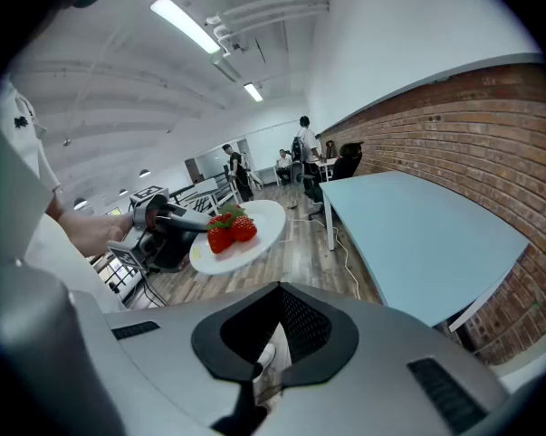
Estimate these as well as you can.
What's the depth of the spot at <395, 134> in this frame in centimeters? Roughly is fine.
=> About 83 cm
Camera-to-spot at <158, 221> range in centimeters? Roughly is fine.
=> About 20 cm
Please tell me the depth of the spot at <275, 170> as seen from the camera. (in centimeters) Roughly is fine.
=> About 455 cm
between the spot at <189, 283> and the spot at <306, 222> which is further from camera
=> The spot at <306, 222>
